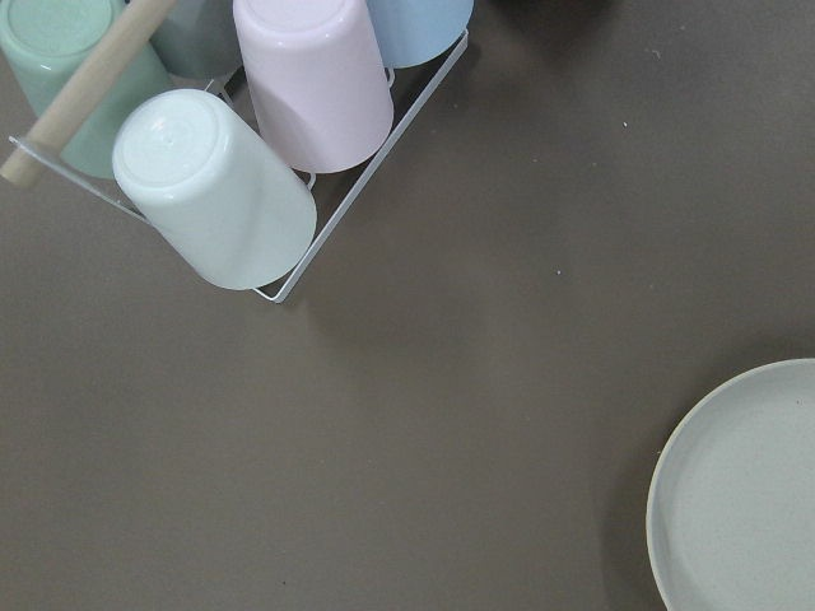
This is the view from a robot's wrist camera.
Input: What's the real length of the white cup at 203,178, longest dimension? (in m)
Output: 0.101 metres
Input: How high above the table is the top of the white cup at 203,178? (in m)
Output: 0.165 metres
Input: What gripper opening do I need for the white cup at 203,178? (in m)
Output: 0.062 metres
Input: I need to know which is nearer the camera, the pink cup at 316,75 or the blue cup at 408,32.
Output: the pink cup
